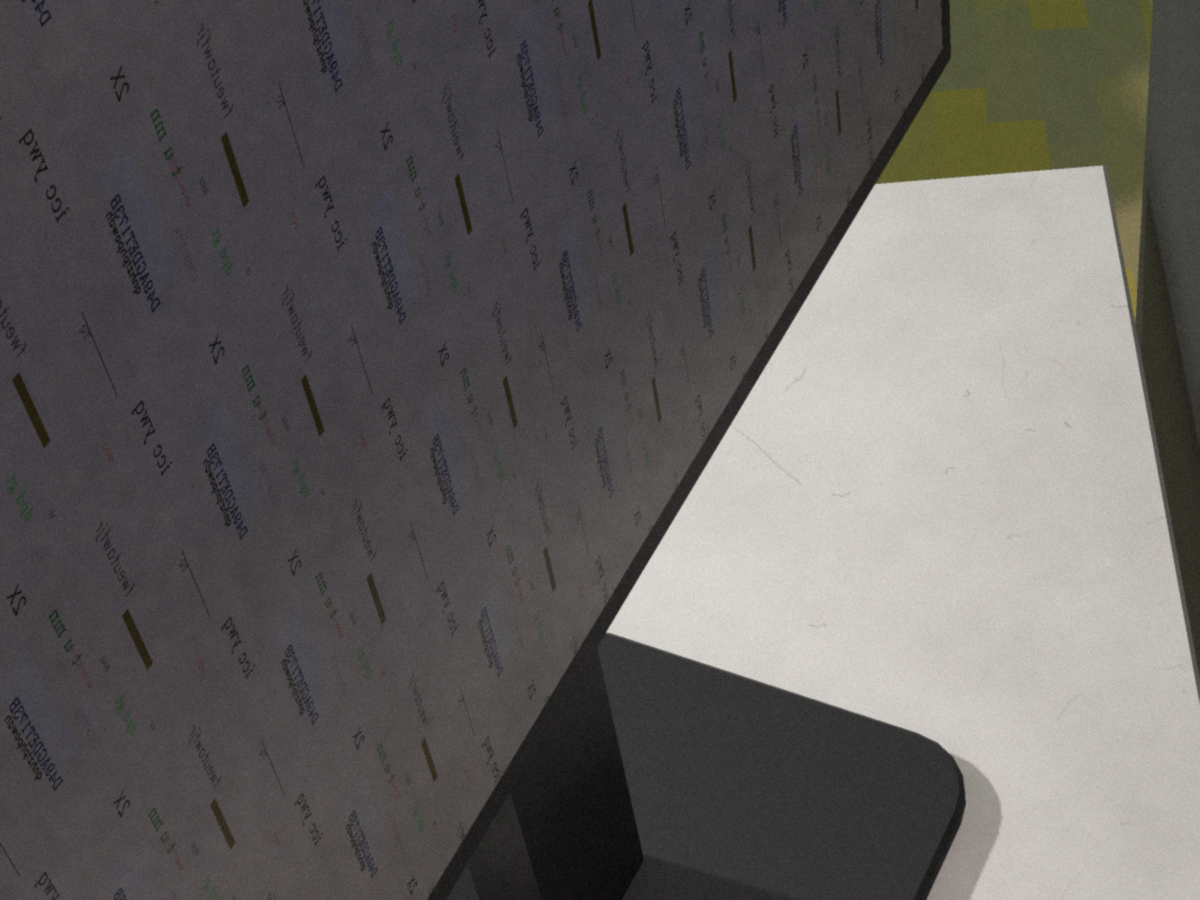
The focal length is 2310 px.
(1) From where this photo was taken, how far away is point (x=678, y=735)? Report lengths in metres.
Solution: 0.806
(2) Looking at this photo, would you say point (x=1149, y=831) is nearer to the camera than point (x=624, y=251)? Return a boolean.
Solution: false
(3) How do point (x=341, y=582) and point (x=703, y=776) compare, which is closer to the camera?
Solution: point (x=341, y=582)
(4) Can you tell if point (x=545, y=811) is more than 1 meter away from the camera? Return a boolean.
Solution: false
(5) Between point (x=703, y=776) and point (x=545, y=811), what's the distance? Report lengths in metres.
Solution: 0.121
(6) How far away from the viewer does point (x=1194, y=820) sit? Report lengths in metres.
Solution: 0.768
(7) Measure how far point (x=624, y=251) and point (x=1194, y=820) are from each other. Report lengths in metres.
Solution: 0.306
